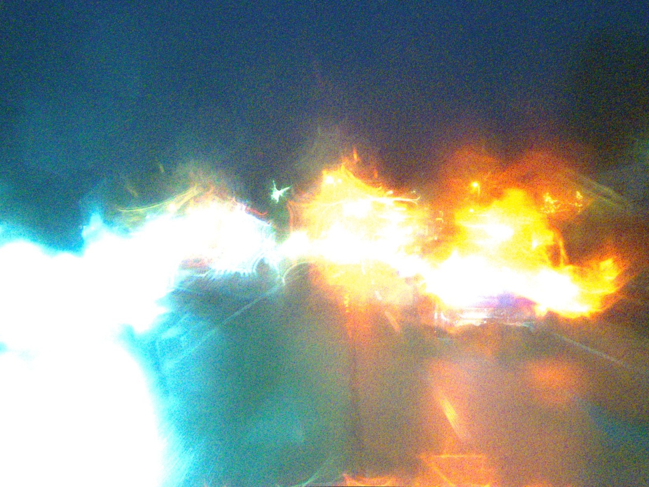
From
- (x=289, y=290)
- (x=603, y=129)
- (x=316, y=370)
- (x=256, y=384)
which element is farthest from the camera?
(x=289, y=290)

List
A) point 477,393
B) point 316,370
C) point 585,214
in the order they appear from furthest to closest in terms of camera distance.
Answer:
point 585,214 → point 316,370 → point 477,393

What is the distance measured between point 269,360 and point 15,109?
19.0 m

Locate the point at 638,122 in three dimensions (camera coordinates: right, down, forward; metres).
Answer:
(5.64, -2.06, 11.52)

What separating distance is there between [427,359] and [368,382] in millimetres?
1602

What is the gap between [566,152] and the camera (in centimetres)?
2651

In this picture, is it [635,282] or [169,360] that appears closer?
[169,360]

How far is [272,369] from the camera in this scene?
7.73 metres

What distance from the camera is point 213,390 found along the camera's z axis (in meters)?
6.79

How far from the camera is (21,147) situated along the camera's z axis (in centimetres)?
2365

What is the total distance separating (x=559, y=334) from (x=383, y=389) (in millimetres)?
3411

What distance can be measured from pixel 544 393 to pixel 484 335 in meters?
2.48

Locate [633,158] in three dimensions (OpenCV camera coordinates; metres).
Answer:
(5.58, -1.47, 11.59)

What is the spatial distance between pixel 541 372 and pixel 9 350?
735cm

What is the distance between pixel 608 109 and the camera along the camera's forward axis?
11.7m

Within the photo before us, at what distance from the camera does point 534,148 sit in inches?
1062

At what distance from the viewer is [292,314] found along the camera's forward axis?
1269cm

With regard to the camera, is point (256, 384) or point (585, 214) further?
point (585, 214)

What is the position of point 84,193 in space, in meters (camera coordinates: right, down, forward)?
(-21.09, -4.21, 58.55)

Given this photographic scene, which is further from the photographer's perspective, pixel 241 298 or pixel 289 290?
pixel 289 290

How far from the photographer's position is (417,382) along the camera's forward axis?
7.08 metres

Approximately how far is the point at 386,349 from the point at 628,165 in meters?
5.97

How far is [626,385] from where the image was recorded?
7047 millimetres
